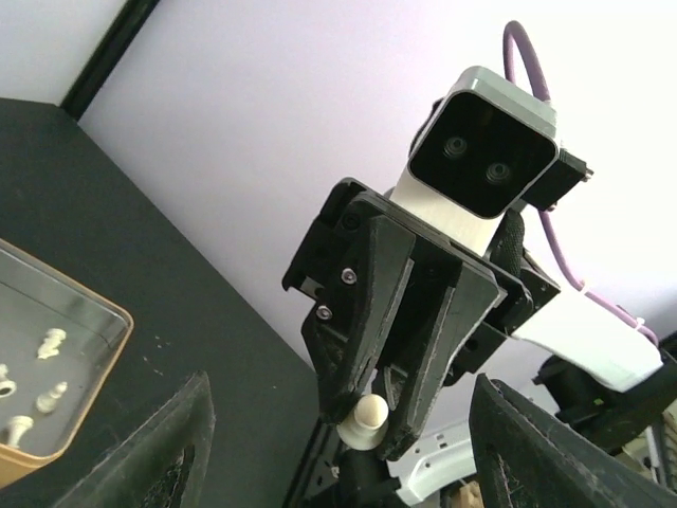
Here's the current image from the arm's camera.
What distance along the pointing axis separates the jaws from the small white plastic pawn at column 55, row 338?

27.1 cm

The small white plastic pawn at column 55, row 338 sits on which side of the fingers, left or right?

left

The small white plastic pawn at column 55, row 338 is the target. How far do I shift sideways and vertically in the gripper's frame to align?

30.0 cm to the left; 18.9 cm down

